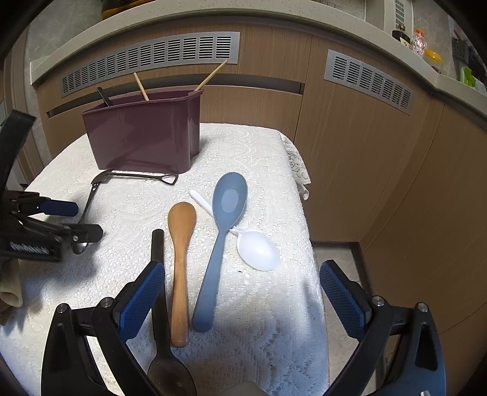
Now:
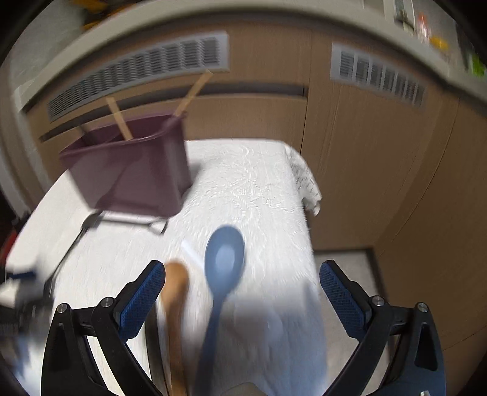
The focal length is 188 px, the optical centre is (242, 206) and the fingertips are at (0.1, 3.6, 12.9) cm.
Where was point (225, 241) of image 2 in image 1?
[231, 185]
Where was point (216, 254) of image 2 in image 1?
[223, 195]
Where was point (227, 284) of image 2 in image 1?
[231, 221]
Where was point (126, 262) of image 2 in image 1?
[136, 206]
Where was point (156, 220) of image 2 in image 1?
[167, 175]
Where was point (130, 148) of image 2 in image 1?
[158, 107]
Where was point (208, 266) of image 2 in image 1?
[215, 205]
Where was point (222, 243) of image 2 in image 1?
[228, 186]
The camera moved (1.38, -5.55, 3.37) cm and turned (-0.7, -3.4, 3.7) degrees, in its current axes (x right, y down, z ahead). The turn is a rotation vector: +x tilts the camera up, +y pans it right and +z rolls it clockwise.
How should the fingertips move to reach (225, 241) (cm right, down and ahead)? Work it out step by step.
Same point in image 1: (231, 185)
Lens distortion: small
Corrected for the turn = (231, 185) rotated by (0.7, 3.4, -3.7) degrees = (241, 183)
Shift in y = 183 - 241 = -58 px
Pixels from centre = 183 - 206 = -23 px
Depth = (focal length · move down - pixels from centre · move ahead) / shift = (188 · (-5.55) - (-23) · 3.37) / (-58) = (-1043.4 - (-77.51)) / (-58) = -965.89 / (-58) = 16.7 cm
Right of the camera = (x - centre x) · depth / focal length = (225 - 242) · 16.7 / 188 = -1.5 cm
Down from the camera = (y - centre y) · depth / focal length = (241 - 206) · 16.7 / 188 = 3.1 cm
From the fingertips = (right, down, depth) - fingertips = (-1.5, 3.1, 16.7) - (0.1, 3.6, 12.9) = (-1.6, -0.5, 3.8) cm
Between the fingers? no
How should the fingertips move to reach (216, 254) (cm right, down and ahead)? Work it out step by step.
Same point in image 1: (223, 195)
Lens distortion: small
Corrected for the turn = (223, 195) rotated by (0.7, 3.4, -3.7) degrees = (233, 194)
Shift in y = 194 - 254 = -60 px
Pixels from centre = 194 - 206 = -12 px
Depth = (focal length · move down - pixels from centre · move ahead) / shift = (188 · (-5.55) - (-12) · 3.37) / (-60) = (-1043.4 - (-40.44)) / (-60) = -1002.96 / (-60) = 16.7 cm
Right of the camera = (x - centre x) · depth / focal length = (216 - 242) · 16.7 / 188 = -2.3 cm
Down from the camera = (y - centre y) · depth / focal length = (254 - 206) · 16.7 / 188 = 4.3 cm
From the fingertips = (right, down, depth) - fingertips = (-2.3, 4.3, 16.7) - (0.1, 3.6, 12.9) = (-2.4, 0.7, 3.8) cm
Between the fingers? no
